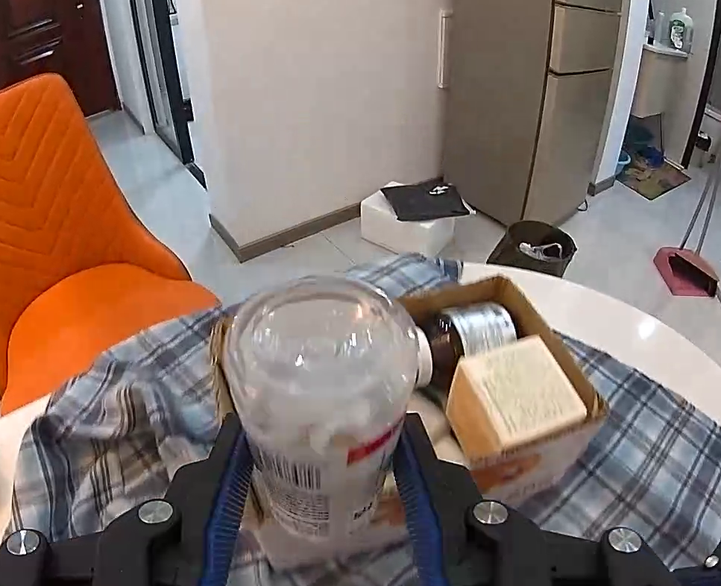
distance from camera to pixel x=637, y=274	166 cm
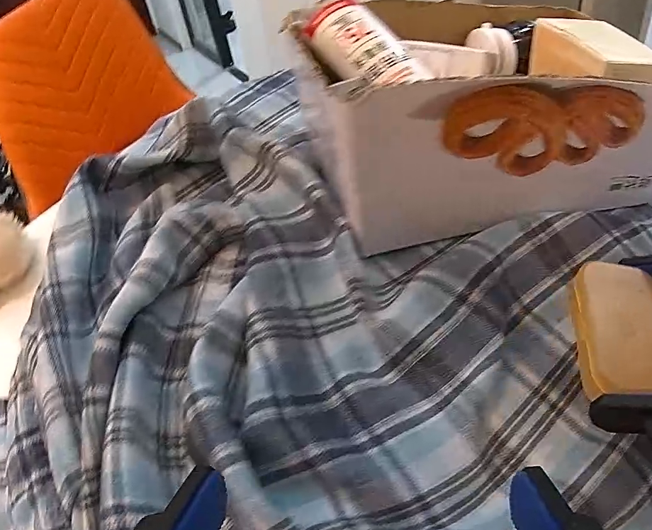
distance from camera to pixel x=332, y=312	20 cm
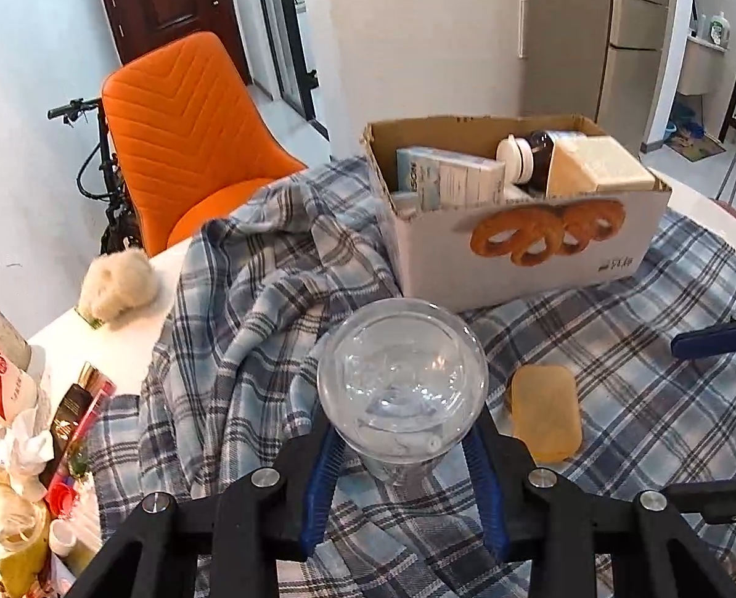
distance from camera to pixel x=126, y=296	31 cm
